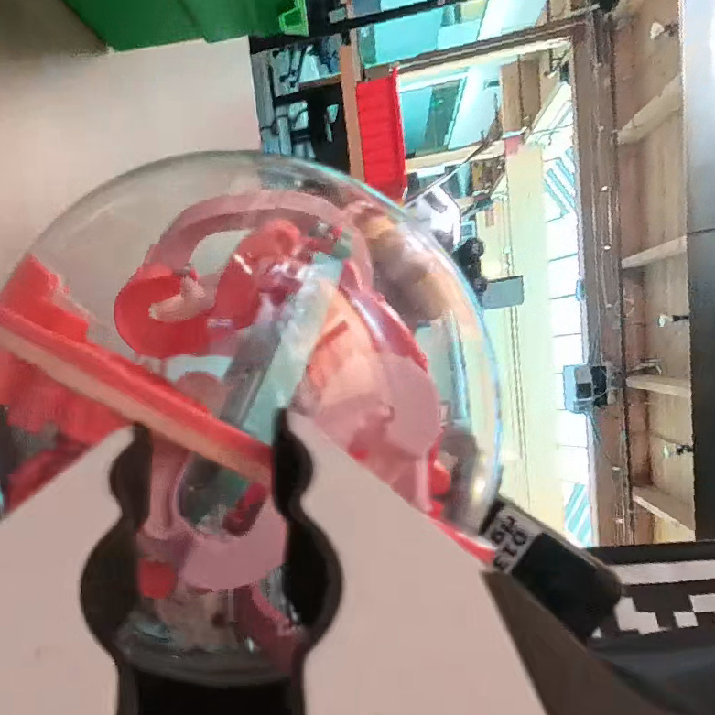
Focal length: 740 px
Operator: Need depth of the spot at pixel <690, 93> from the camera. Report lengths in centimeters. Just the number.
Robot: 454.8
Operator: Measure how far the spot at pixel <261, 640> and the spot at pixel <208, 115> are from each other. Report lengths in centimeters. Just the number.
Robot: 57.4
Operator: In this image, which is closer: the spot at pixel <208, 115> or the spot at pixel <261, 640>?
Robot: spot at pixel <261, 640>
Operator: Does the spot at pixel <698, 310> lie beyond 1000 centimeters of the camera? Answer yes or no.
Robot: no
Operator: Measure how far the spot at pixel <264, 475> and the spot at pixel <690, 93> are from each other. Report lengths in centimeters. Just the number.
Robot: 486.7
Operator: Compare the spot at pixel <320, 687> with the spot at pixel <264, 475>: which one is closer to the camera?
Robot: spot at pixel <320, 687>
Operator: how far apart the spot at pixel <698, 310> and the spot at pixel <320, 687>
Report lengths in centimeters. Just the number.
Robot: 482.8
